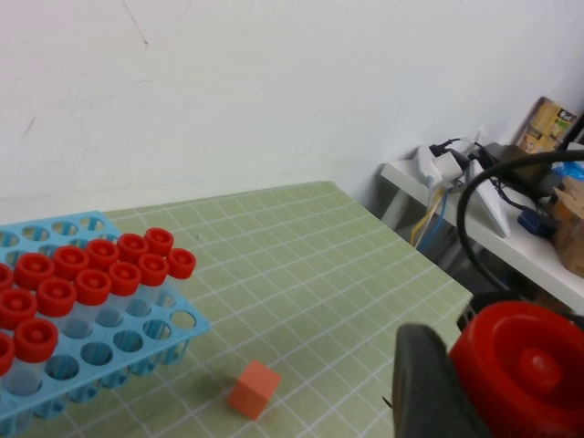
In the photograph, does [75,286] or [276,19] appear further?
[276,19]

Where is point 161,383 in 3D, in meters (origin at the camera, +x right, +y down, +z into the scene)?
(-0.124, 0.150, 0.522)

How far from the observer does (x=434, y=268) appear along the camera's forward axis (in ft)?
3.236

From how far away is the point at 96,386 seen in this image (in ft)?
1.591

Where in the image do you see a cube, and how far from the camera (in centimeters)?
[254,389], 51.8 centimeters

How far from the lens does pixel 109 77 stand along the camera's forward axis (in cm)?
58.0

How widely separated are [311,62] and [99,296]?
50.4 cm

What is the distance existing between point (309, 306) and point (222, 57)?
332mm

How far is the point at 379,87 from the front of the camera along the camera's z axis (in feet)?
3.276

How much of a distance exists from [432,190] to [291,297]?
607 millimetres

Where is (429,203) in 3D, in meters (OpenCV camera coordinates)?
(0.298, -0.043, 1.224)

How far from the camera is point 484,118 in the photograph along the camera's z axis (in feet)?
4.978

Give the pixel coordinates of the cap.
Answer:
(522,365)

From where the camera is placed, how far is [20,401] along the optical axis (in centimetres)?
40.4

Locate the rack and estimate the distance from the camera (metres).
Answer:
[55, 224], 0.577 metres

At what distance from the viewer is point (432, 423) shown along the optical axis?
0.075 meters

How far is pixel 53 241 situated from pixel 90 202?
0.419ft

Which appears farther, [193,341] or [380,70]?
[380,70]

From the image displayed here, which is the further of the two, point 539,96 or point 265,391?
point 539,96

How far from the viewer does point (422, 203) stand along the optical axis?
4.119 feet
